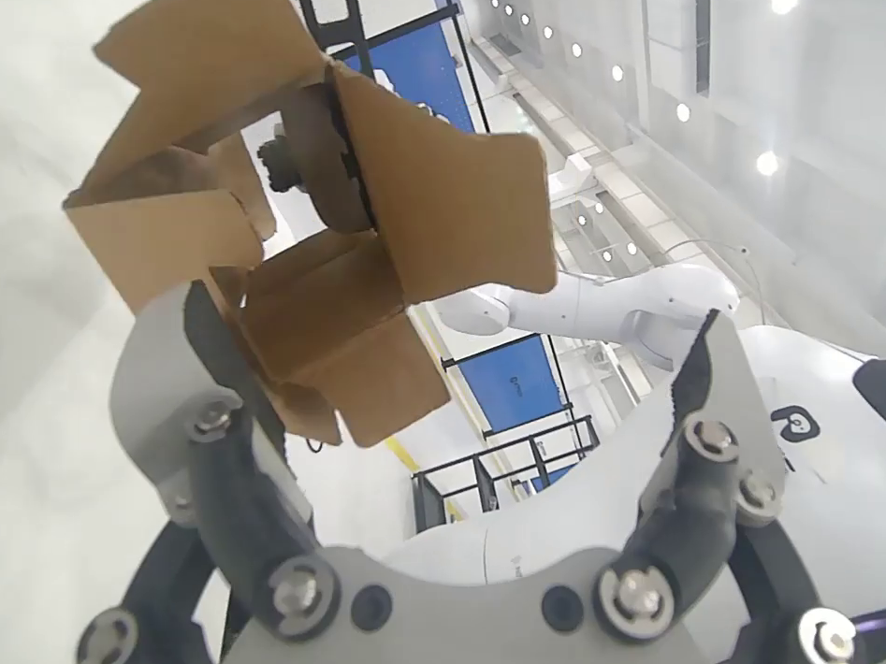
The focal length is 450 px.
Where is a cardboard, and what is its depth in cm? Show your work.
Location: (169, 204)
Opposite edges: (99, 43), (429, 299)
Size in pixels = sqrt((429 - 99)^2 + (299 - 43)^2) = 418 px
Real size ≈ 9.8 cm
Distance = focal length * real size / size in pixels = 450 * 9.8 / 418 = 10.6 cm
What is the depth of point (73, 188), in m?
0.321
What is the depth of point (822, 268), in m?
4.169
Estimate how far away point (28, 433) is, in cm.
23.5
